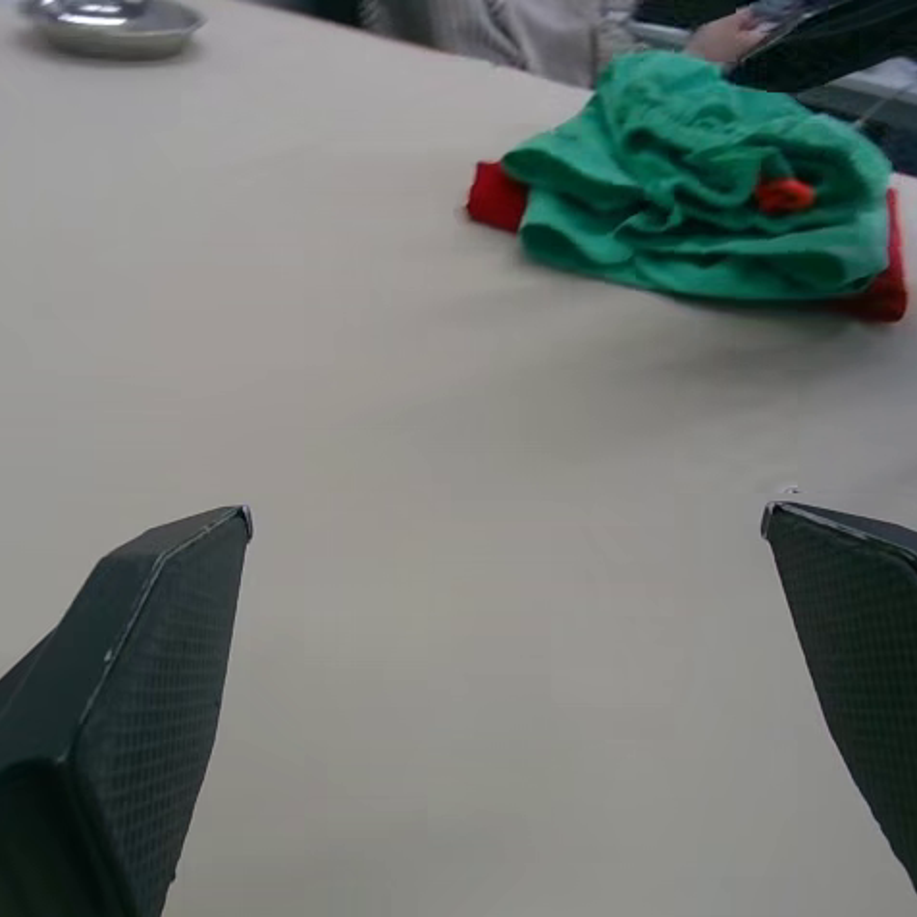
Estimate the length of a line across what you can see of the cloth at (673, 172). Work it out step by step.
Physical size ≈ 18.9 cm
Opposite edges: (514, 149), (882, 204)
Size in pixels = √((882 − 514)² + (204 − 149)²) = 372 px
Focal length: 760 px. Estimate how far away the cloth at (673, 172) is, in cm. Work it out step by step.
Depth = focal length × physical size ÷ size in pixels = 760 × 18.9 ÷ 372 = 38.6 cm
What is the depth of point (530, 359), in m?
0.304
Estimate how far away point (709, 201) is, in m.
0.384
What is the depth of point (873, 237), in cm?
36.3
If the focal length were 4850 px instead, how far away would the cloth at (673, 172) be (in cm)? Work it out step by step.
Depth = focal length × physical size ÷ size in pixels = 4850 × 18.9 ÷ 372 = 246.4 cm
